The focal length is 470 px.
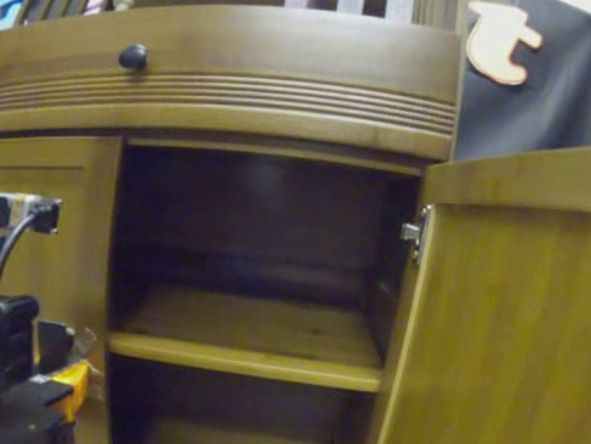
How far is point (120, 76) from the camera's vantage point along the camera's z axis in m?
0.397

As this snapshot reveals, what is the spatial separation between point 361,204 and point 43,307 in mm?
533

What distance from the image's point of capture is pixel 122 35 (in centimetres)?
39.9

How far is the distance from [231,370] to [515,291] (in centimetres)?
28.0

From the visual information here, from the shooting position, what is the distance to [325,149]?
1.291ft

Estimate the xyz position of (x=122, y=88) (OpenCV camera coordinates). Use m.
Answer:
(-0.159, -0.153, 0.396)

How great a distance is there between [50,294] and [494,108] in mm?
975

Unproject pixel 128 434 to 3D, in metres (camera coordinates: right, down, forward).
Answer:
(-0.291, 0.390, 0.652)

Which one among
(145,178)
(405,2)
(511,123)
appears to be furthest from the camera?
(511,123)

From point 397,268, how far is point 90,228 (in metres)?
0.311

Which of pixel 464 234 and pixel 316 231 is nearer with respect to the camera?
pixel 464 234

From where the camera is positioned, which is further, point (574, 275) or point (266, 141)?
point (266, 141)

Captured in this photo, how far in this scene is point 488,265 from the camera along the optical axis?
259 millimetres

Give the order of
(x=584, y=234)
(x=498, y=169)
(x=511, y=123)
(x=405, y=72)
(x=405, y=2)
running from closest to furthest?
1. (x=584, y=234)
2. (x=498, y=169)
3. (x=405, y=72)
4. (x=405, y=2)
5. (x=511, y=123)

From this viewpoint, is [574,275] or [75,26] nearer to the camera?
[574,275]

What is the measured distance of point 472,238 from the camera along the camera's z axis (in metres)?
0.285

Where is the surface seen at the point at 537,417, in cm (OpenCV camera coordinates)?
(11.4, 9.5, 17.0)

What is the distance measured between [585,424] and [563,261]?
85mm

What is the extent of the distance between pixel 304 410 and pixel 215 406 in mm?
166

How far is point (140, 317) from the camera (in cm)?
51.0

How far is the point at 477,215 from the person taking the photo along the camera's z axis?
284 mm

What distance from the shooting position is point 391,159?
39.3 centimetres

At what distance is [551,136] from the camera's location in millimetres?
971
